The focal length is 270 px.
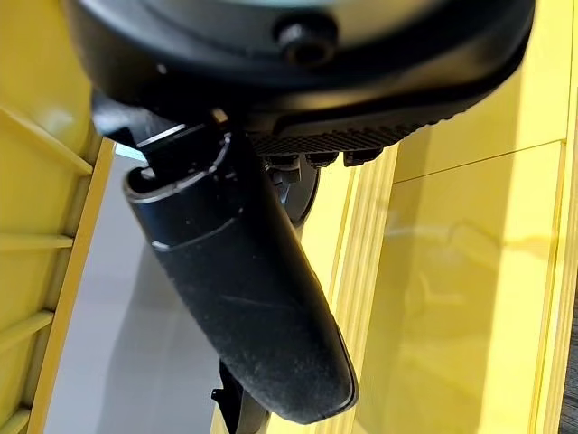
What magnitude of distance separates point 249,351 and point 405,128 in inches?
2.80

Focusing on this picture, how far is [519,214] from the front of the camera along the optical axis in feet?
1.502

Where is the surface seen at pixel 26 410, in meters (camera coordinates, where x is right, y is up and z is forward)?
(-0.446, -0.316, 0.439)

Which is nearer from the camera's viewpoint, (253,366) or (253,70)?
(253,70)

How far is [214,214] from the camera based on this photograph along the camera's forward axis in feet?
0.192

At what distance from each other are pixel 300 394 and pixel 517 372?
1.674 feet

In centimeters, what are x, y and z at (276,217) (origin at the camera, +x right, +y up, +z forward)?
(-0.3, 0.2, 6.7)

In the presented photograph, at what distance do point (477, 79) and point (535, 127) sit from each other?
58.8cm

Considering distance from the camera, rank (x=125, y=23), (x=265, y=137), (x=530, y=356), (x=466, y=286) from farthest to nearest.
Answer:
1. (x=466, y=286)
2. (x=530, y=356)
3. (x=265, y=137)
4. (x=125, y=23)

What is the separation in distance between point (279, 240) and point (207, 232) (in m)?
0.018

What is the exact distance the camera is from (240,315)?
6.9cm

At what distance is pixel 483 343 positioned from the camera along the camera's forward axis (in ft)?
1.520

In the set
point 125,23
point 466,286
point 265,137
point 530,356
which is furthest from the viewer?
point 466,286

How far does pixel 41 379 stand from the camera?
1.484ft

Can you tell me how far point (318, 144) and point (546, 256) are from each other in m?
0.517

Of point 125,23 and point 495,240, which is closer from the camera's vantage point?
point 125,23

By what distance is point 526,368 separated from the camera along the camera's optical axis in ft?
1.311

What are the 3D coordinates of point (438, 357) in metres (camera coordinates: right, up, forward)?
(0.296, -0.263, 0.532)

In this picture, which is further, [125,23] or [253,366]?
[253,366]

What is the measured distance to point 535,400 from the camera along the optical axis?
1.250 feet

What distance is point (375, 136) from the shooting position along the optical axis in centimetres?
7.1

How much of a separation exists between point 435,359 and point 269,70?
64.4 cm

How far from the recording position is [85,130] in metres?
0.458
